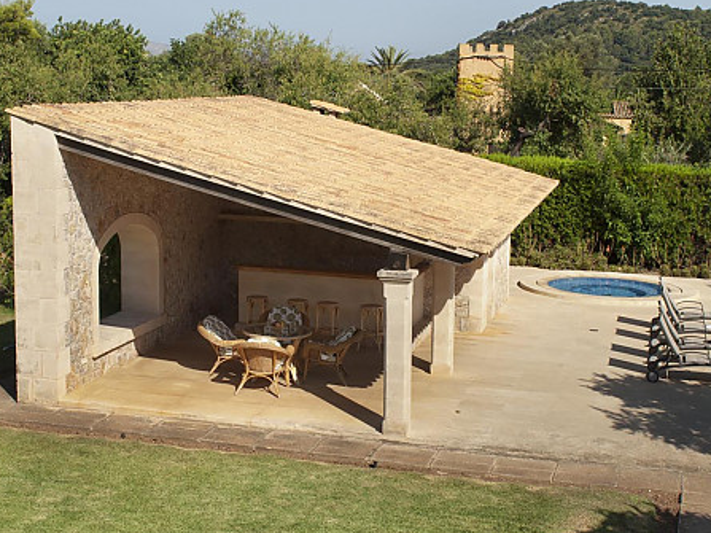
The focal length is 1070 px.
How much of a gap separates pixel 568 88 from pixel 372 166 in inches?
1035

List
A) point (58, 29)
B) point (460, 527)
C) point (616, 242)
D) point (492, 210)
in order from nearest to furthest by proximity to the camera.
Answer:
point (460, 527), point (492, 210), point (616, 242), point (58, 29)

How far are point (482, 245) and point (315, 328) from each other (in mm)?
4917

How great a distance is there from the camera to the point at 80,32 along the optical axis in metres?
54.0

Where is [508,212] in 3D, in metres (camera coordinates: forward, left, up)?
(15.61, -2.21, 0.78)

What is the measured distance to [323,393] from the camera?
13.7m

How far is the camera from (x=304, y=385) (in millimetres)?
14075

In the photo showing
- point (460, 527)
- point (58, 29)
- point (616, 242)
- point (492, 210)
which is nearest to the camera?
point (460, 527)

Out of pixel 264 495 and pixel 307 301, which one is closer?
pixel 264 495

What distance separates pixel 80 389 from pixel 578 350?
7.66m

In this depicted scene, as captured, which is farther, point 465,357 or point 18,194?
point 465,357

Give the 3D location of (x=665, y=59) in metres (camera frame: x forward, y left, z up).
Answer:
(51.89, -14.83, 9.89)

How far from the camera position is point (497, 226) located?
13878 mm

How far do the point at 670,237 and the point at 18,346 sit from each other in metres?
16.3

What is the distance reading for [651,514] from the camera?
991 centimetres

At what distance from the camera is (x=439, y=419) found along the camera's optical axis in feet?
41.9

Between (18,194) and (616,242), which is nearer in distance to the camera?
(18,194)

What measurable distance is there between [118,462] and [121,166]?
363 cm

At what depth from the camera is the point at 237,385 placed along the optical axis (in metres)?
13.9

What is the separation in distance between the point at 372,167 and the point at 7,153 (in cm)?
1590

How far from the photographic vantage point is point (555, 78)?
4052cm

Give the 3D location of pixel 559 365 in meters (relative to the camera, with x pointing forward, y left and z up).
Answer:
(15.72, -2.97, -1.44)

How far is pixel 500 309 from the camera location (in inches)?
786
